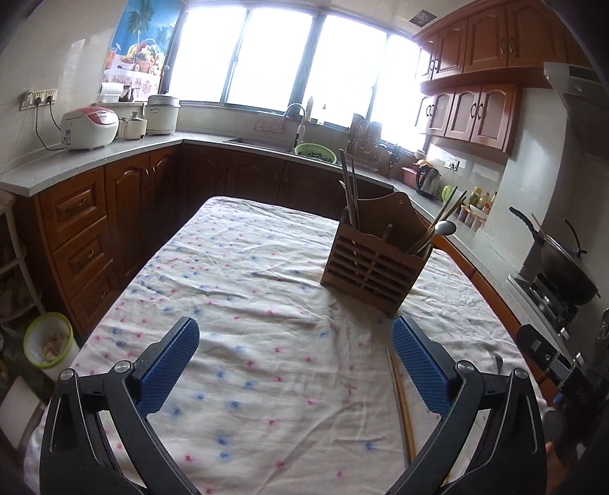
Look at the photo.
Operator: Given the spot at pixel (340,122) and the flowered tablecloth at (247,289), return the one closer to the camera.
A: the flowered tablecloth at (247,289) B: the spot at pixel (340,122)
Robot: A
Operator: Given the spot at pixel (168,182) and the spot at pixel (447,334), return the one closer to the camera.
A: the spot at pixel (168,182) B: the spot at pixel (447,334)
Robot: B
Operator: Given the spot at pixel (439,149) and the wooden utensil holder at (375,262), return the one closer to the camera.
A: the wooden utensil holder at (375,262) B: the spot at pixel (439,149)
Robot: A
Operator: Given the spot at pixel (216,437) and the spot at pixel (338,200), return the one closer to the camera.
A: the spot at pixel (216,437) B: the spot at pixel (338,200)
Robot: A
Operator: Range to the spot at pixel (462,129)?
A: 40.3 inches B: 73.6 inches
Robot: A
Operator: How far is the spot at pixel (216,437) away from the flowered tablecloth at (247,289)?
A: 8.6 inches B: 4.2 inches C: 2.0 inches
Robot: A
